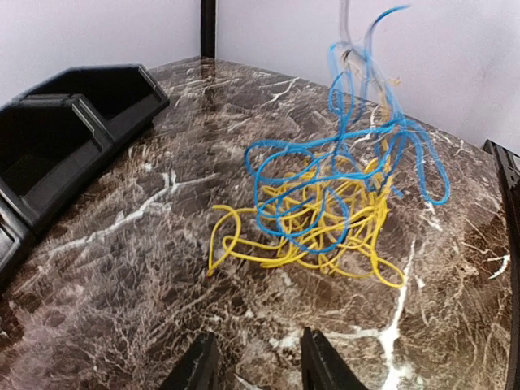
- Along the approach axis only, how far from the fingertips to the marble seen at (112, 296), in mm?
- Around 62 millimeters.
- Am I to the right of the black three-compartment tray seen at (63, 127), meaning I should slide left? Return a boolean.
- True
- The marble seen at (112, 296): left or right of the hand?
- Left.
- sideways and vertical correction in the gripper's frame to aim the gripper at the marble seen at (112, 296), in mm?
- Left by 100 millimeters, down by 45 millimeters.
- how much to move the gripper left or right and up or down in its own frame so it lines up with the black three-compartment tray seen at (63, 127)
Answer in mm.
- Left by 202 millimeters, up by 55 millimeters.
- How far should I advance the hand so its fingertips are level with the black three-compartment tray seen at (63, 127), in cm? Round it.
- Around 19 centimeters.
